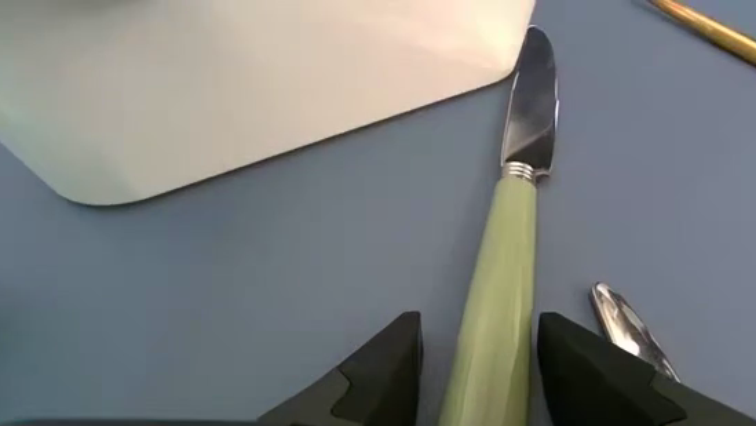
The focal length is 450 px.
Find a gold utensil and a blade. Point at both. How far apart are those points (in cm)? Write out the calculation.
Gold utensil: at (727, 39), depth ≈ 16.9 cm
Blade: at (532, 119), depth ≈ 13.4 cm
Offset across the image ≈ 9.3 cm
Depth offset = 16.9 - 13.4 = 3.5 cm
Straight-line distance = √(offset across the image² + depth offset²) = √(9.3² + 3.5²) = 9.9 cm
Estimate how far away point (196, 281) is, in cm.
10.5
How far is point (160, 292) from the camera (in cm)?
10.3
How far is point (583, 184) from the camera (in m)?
0.128
